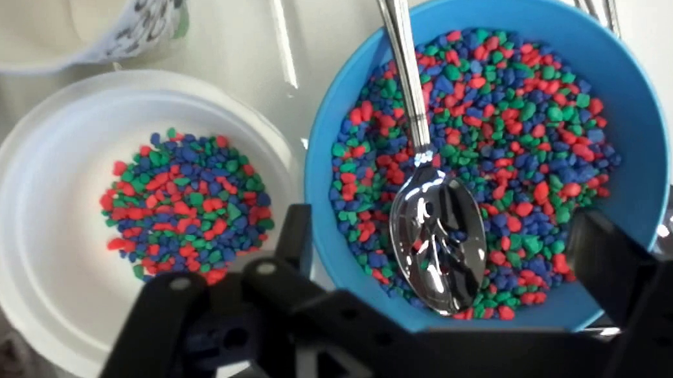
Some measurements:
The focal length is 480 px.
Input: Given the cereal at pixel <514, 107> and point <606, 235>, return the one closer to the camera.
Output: Point <606, 235>, by the look of it.
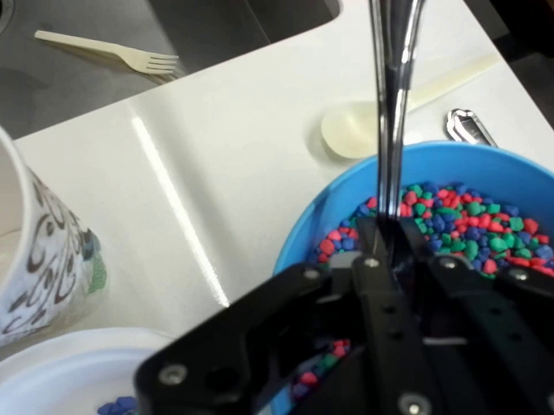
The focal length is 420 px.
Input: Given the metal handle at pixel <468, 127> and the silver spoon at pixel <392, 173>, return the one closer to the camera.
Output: The silver spoon, by the look of it.
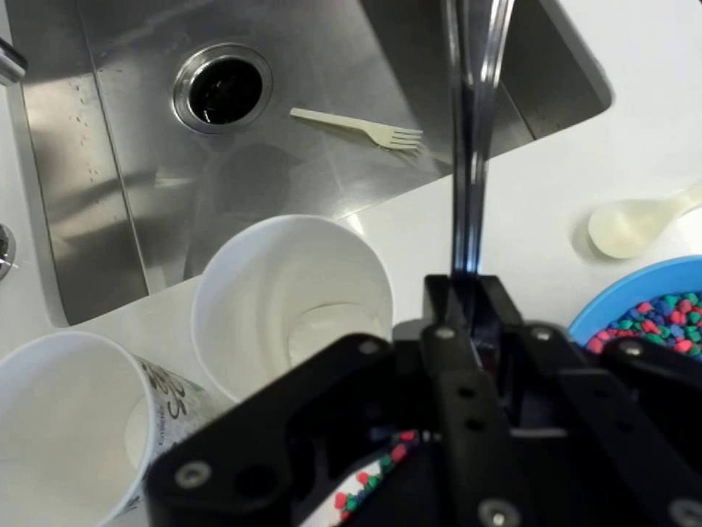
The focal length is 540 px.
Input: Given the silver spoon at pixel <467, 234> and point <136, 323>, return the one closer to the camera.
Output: The silver spoon at pixel <467, 234>, by the look of it.
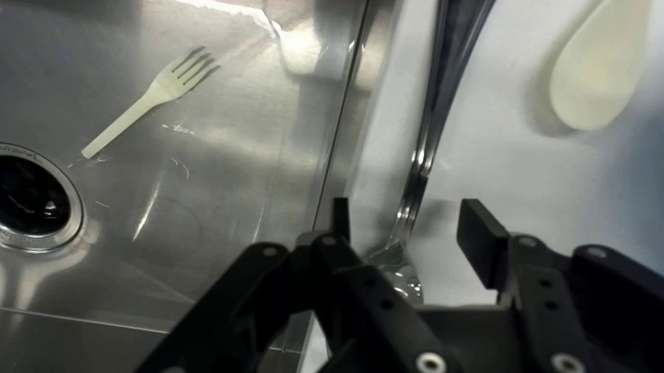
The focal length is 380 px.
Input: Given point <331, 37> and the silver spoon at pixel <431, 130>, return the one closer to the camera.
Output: The silver spoon at pixel <431, 130>, by the look of it.
